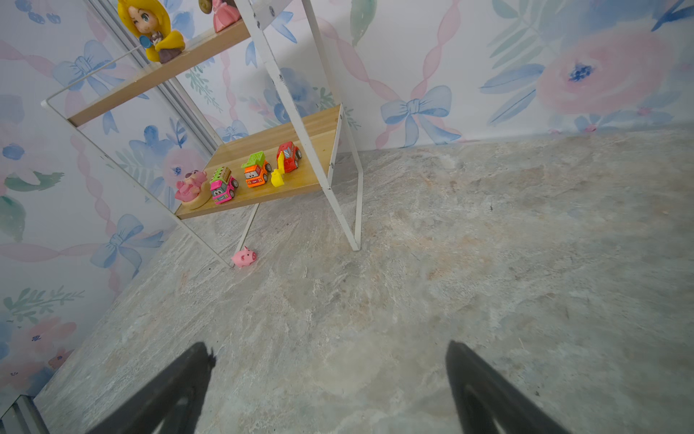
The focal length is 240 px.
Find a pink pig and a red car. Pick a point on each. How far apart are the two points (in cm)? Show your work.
Pink pig: pixel (244, 258), depth ≈ 49.9 cm
Red car: pixel (292, 152), depth ≈ 36.1 cm
Gap across the image ≈ 20.6 cm
Depth gap = 49.9 - 36.1 = 13.8 cm
Total distance = sqrt(gap across the image^2 + depth gap^2) = sqrt(20.6^2 + 13.8^2) = 24.8 cm
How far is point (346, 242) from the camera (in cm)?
45.4
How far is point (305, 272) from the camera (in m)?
0.447
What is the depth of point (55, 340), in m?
0.566
